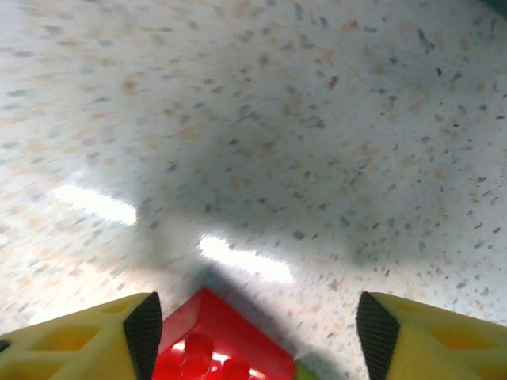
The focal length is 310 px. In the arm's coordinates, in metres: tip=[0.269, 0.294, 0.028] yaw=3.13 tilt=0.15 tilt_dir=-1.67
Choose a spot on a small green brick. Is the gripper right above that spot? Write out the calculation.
Small green brick: at (299, 368)
Where the gripper would land: (258, 279)
Error right in the picture ≈ 0.016 m
Error up in the picture ≈ -0.041 m
Picture right, in the arm's axes = (cos(yaw), sin(yaw)) = (cos(3.13), sin(3.13)) = (-1.000, 0.012)
Picture up, in the arm's axes = (-sin(yaw), cos(yaw)) = (-0.012, -1.000)
Move = error right × picture right + error up × picture up = 0.016 × (-1.000, 0.012) + (-0.041) × (-0.012, -1.000) = (-0.016, 0.041) m
Target = tip + move = (0.269, 0.294) + (-0.016, 0.041) = (0.253, 0.335) m
Length of the move = √((-0.016)² + 0.041²) = 0.044 m
Lined up (within 0.02 m)? 0.044 ≥ 0.02, so no
